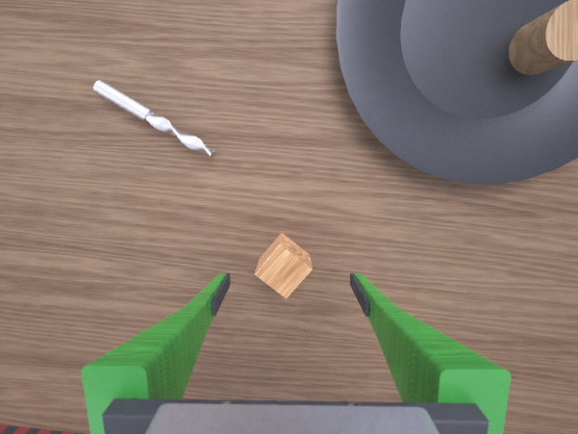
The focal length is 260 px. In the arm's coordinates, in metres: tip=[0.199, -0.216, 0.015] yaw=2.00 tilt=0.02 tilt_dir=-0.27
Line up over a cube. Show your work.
Cube: pixel (284, 266)
Where the gripper would land: (289, 272)
Offset right in the image ≈ -0.004 m
Offset up in the image ≈ 0.005 m
Image right, in the arm's axes = (cos(yaw), sin(yaw)) = (cos(2.00), sin(2.00)) = (-0.416, 0.909)
Image up, in the arm's axes = (-sin(yaw), cos(yaw)) = (-0.909, -0.416)
Move = offset right * image right + offset up * image up = -0.004 * (-0.416, 0.909) + 0.005 * (-0.909, -0.416) = (-0.003, -0.006) m
Goal = tip + move = (0.199, -0.216) + (-0.003, -0.006) = (0.196, -0.222) m
Length of the move = sqrt((-0.003)^2 + (-0.006)^2) = 0.007 m
Lined up before the move (within 0.02 m)? 0.007 < 0.02, so yes
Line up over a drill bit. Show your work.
Drill bit: pixel (149, 116)
Where the gripper would land: (289, 272)
Offset right in the image ≈ -0.101 m
Offset up in the image ≈ 0.110 m
Image right, in the arm's axes = (cos(yaw), sin(yaw)) = (cos(2.00), sin(2.00)) = (-0.416, 0.909)
Image up, in the arm's axes = (-sin(yaw), cos(yaw)) = (-0.909, -0.416)
Move = offset right * image right + offset up * image up = -0.101 * (-0.416, 0.909) + 0.110 * (-0.909, -0.416) = (-0.058, -0.138) m
Goal = tip + move = (0.199, -0.216) + (-0.058, -0.138) = (0.141, -0.354) m
Length of the move = sqrt((-0.058)^2 + (-0.138)^2) = 0.150 m
Lined up before the move (within 0.02 m)? 0.150 >= 0.02, so no
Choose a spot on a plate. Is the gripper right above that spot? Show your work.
Plate: pixel (461, 71)
Where the gripper would land: (289, 272)
Offset right in the image ≈ 0.120 m
Offset up in the image ≈ 0.137 m
Image right, in the arm's axes = (cos(yaw), sin(yaw)) = (cos(2.00), sin(2.00)) = (-0.416, 0.909)
Image up, in the arm's axes = (-sin(yaw), cos(yaw)) = (-0.909, -0.416)
Move = offset right * image right + offset up * image up = 0.120 * (-0.416, 0.909) + 0.137 * (-0.909, -0.416) = (-0.174, 0.052) m
Goal = tip + move = (0.199, -0.216) + (-0.174, 0.052) = (0.025, -0.164) m
Length of the move = sqrt((-0.174)^2 + 0.052^2) = 0.182 m
Lined up (within 0.02 m)? 0.182 >= 0.02, so no
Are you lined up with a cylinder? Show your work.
Cylinder: pixel (552, 38)
Where the gripper would land: (289, 272)
Offset right in the image ≈ 0.153 m
Offset up in the image ≈ 0.145 m
Image right, in the arm's axes = (cos(yaw), sin(yaw)) = (cos(2.00), sin(2.00)) = (-0.416, 0.909)
Image up, in the arm's axes = (-sin(yaw), cos(yaw)) = (-0.909, -0.416)
Move = offset right * image right + offset up * image up = 0.153 * (-0.416, 0.909) + 0.145 * (-0.909, -0.416) = (-0.195, 0.079) m
Goal = tip + move = (0.199, -0.216) + (-0.195, 0.079) = (0.004, -0.137) m
Length of the move = sqrt((-0.195)^2 + 0.079^2) = 0.210 m
Lined up (within 0.02 m)? 0.210 >= 0.02, so no
